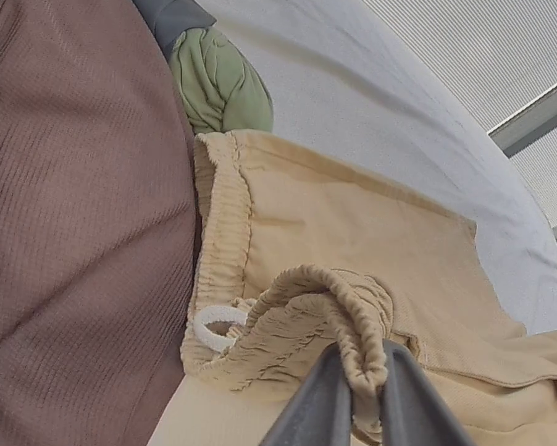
Query: Determine the additional camera distance of the surface at (205, 29) over the surface at (133, 12). Report lengths in meters.
Result: 0.050 m
Query: need distance the surface at (196, 343) to the surface at (133, 12)
Report lengths in meters.
Result: 0.231 m
Query: In three-dimensional space, how far apart are the surface at (205, 29) and the surface at (332, 98)? Report lengths in meters.
Result: 0.218 m
Query: Relative to the camera, is the surface at (469, 51) farther off than the surface at (332, 98)? Write 1 for yes and 0 for no.
Result: 1
Query: How far is the surface at (261, 160) from me, looking through this camera? Report lengths in meters.
Result: 0.264 m
Query: Which is the more faraway one, the surface at (188, 40) or the surface at (196, 343)?
Result: the surface at (188, 40)
Query: Distance between the surface at (261, 160) and the surface at (469, 51) please
Report lengths in meters.
Result: 1.236 m
